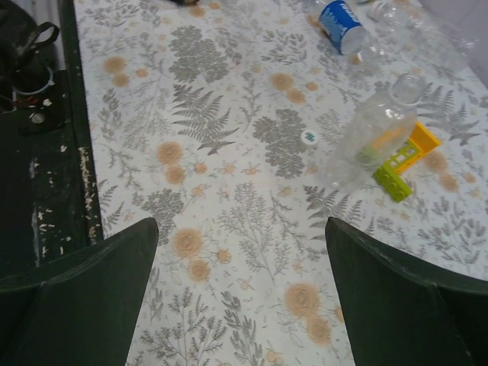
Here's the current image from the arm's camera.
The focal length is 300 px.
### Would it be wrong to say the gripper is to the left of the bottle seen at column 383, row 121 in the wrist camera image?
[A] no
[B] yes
[A] no

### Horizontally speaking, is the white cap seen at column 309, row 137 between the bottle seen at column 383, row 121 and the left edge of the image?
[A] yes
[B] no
[A] yes

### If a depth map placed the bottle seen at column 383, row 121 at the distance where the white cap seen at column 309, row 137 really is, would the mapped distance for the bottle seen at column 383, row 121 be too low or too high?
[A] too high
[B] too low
[A] too high

